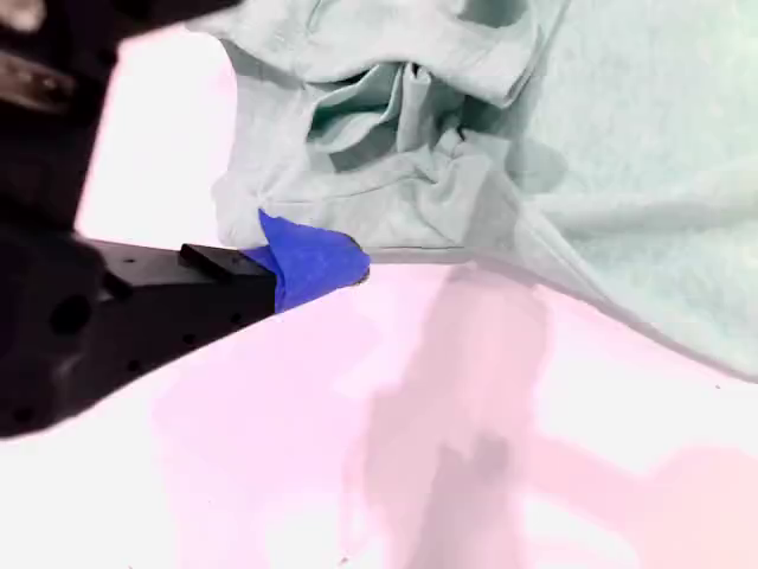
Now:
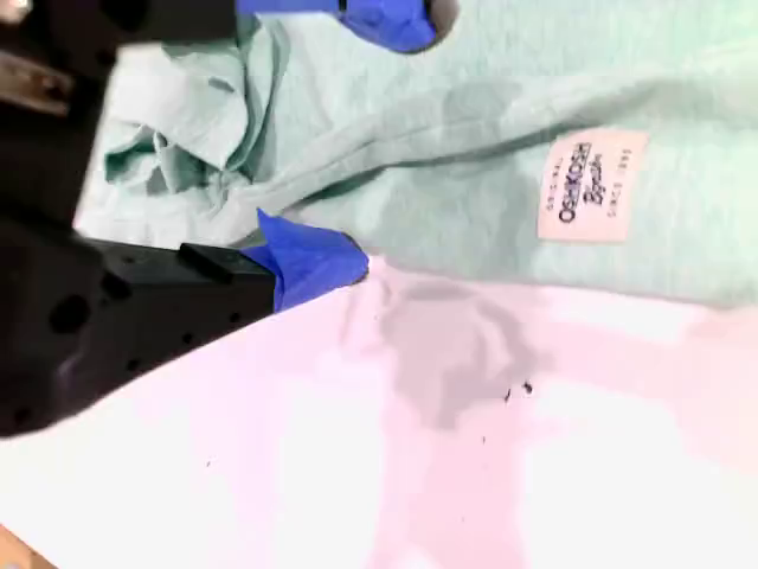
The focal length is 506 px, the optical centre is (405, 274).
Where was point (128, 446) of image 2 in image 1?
[249, 539]
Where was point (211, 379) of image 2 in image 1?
[439, 458]
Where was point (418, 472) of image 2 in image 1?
out of view
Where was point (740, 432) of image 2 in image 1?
out of view
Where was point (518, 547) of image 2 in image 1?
out of view
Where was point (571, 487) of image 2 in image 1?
out of view
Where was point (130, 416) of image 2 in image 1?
[265, 496]
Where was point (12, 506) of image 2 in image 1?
out of view
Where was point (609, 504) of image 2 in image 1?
out of view
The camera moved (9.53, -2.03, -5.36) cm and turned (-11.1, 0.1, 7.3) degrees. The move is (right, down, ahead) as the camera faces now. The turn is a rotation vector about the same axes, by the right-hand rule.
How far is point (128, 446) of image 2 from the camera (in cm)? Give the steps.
Same point in image 1: (249, 539)
Lens distortion: too large to triangulate
Depth by eye ≈ 26.9 cm
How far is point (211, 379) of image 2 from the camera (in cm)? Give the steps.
Same point in image 1: (439, 458)
Lens distortion: too large to triangulate
Depth by eye ≈ 21.2 cm
